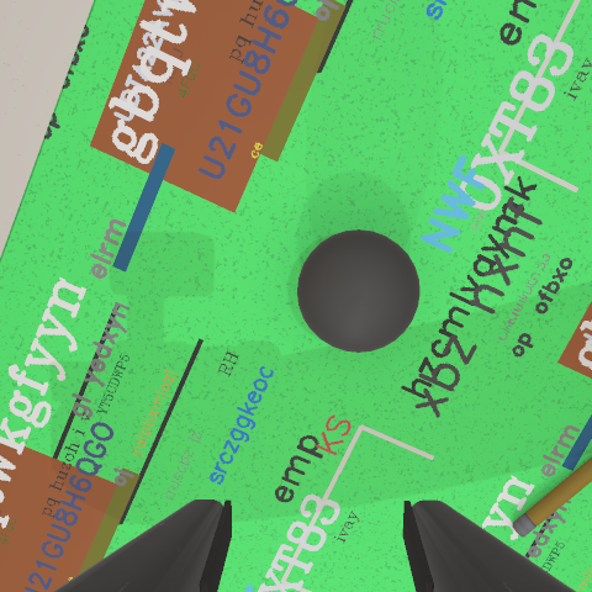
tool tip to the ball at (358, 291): 18.1 centimetres
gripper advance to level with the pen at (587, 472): 23.7 centimetres
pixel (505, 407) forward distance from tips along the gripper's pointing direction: 24.7 centimetres
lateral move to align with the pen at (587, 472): Right by 16.9 centimetres
